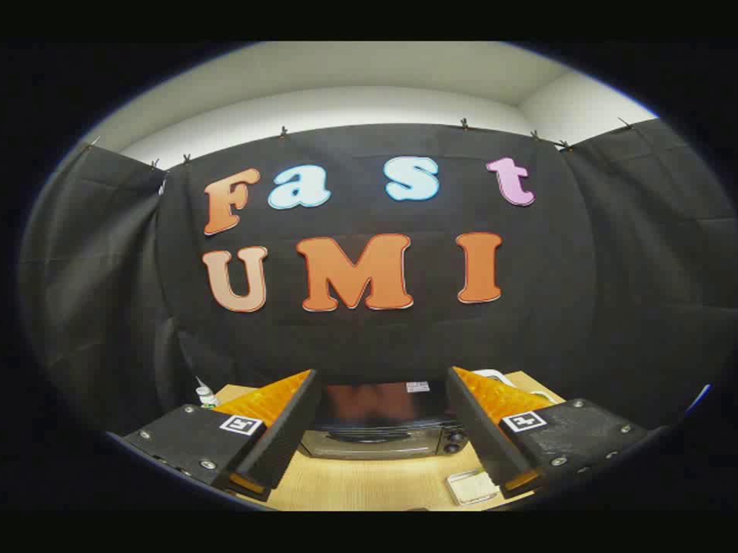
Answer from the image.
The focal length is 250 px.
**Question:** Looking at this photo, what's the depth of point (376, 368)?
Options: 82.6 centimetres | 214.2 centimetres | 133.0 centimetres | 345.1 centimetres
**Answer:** 82.6 centimetres

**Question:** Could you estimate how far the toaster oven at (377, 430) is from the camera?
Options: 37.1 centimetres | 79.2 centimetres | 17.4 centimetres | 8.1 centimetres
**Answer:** 37.1 centimetres

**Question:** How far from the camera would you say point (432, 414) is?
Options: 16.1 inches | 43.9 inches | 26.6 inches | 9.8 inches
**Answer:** 16.1 inches

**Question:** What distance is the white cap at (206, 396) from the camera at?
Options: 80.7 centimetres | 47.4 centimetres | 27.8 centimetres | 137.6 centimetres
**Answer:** 47.4 centimetres

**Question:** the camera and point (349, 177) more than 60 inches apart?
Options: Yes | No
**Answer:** No

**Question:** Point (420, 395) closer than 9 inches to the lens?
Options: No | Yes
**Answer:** No

